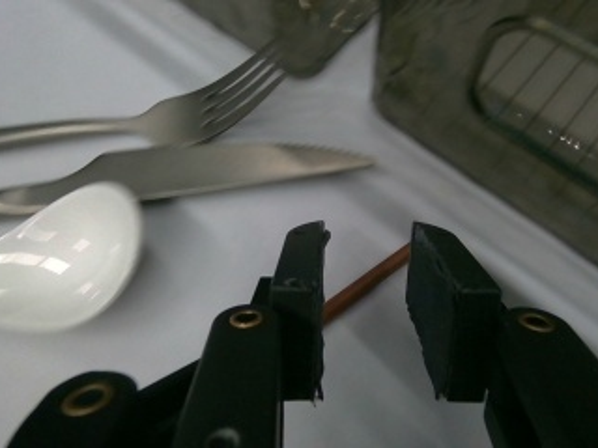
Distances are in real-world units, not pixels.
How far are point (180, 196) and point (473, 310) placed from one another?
0.353 ft

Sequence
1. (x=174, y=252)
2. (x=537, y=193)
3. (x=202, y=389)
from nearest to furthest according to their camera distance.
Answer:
1. (x=202, y=389)
2. (x=537, y=193)
3. (x=174, y=252)

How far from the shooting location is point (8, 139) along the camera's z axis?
6.10 inches

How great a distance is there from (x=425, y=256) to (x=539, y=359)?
0.103 feet

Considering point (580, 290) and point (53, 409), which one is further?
point (580, 290)

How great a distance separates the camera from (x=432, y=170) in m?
0.136

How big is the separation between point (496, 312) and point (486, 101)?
5.9cm

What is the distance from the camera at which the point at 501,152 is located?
0.363 ft

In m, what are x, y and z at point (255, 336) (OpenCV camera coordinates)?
(-0.007, 0.017, 0.062)

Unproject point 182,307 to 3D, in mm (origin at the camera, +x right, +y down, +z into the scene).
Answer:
(-36, 26, 130)

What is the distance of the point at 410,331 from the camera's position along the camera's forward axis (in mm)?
119

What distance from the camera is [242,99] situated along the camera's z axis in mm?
148

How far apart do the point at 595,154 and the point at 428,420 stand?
0.080m

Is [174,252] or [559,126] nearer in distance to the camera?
[559,126]

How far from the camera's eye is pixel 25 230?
133 millimetres

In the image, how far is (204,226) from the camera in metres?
0.139

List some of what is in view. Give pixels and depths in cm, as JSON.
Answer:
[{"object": "short brown stub", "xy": [365, 280], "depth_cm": 12.4}]

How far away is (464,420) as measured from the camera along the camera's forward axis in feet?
0.353
